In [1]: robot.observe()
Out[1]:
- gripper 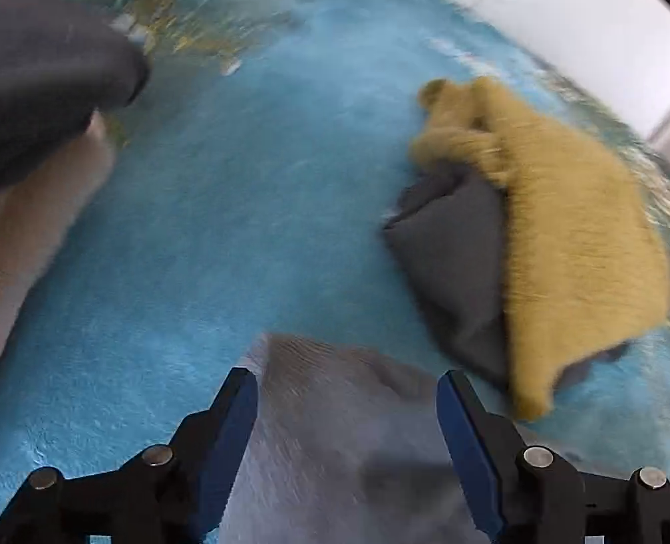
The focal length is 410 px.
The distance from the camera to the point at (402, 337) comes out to 23.4 centimetres.
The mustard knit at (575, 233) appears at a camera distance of 23.2 centimetres.
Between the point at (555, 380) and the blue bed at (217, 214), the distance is 24.6 centimetres.
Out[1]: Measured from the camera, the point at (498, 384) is 23.4 centimetres away.
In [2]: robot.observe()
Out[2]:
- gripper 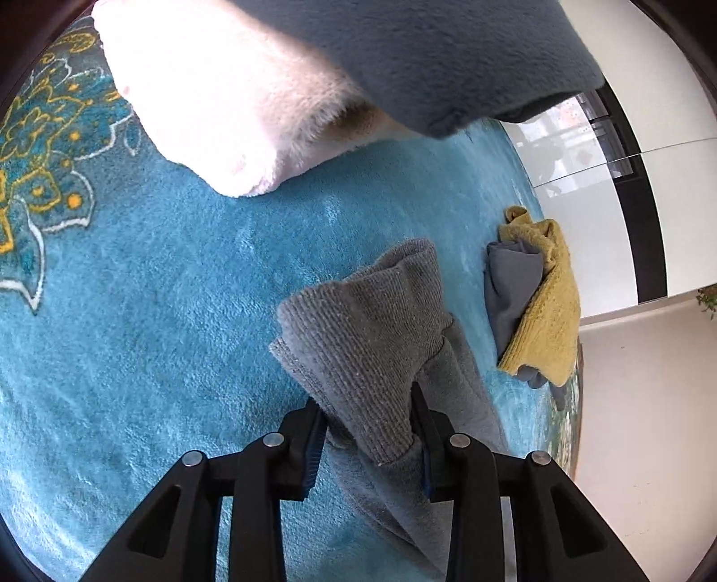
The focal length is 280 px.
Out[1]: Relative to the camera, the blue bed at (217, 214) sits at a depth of 24.1 centimetres.
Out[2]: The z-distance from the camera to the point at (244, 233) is 11.5 centimetres.
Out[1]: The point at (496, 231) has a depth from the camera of 22.5 centimetres.
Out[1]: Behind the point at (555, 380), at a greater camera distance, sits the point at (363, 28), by 31.2 centimetres.
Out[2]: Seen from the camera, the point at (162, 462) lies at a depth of 7.2 centimetres.
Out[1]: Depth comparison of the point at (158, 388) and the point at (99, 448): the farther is the point at (158, 388).
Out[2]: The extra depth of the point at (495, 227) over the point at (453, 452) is 32.3 centimetres.
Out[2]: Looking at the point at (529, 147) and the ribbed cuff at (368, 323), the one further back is the point at (529, 147).
